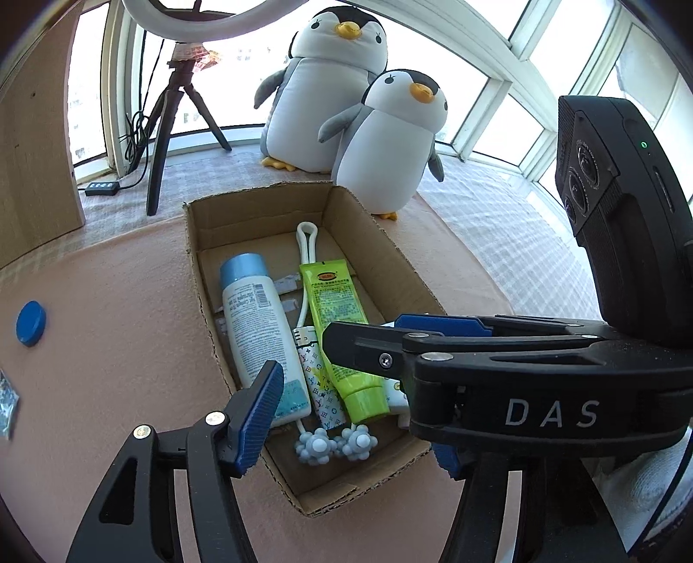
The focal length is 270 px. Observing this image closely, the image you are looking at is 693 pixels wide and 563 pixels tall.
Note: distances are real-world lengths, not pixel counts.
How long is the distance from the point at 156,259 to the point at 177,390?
14.1cm

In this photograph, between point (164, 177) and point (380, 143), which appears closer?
point (380, 143)

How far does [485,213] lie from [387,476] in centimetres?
58.2

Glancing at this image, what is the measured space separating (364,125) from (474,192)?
1.436 ft

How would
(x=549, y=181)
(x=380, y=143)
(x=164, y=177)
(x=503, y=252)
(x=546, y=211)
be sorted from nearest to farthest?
(x=380, y=143)
(x=164, y=177)
(x=503, y=252)
(x=546, y=211)
(x=549, y=181)

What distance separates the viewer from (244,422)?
74 millimetres

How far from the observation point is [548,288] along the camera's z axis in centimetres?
46.1

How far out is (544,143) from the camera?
920 mm

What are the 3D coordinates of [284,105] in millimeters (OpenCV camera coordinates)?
(-91, -272, 305)

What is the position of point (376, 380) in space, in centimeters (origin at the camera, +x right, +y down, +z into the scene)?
(1.9, 5.9, 17.7)

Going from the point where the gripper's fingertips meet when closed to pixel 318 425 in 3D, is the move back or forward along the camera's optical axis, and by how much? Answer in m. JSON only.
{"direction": "forward", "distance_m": 0.045}

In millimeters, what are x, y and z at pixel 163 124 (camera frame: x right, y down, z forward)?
(-217, -200, 208)

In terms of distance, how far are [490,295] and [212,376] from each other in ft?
1.202

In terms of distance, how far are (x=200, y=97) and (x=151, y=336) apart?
30.4 cm

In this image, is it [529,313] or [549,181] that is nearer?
[529,313]

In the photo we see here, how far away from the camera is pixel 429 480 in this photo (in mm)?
186

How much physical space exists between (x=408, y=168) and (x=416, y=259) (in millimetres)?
119

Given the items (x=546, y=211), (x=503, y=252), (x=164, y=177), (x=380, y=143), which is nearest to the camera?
(x=380, y=143)

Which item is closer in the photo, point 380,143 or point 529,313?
point 380,143

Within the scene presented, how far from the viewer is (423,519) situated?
0.162m

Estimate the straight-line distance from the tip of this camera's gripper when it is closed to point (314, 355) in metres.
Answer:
0.068

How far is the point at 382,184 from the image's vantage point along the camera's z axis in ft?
1.020

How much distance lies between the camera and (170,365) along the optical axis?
0.177m

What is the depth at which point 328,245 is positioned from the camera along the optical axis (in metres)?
0.297

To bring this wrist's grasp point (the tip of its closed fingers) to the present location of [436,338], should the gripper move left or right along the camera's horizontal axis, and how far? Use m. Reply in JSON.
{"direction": "right", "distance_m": 0.027}

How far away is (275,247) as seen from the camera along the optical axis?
27.4 centimetres

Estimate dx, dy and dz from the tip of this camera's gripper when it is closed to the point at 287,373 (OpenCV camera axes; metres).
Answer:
(-0.040, 0.016, 0.036)
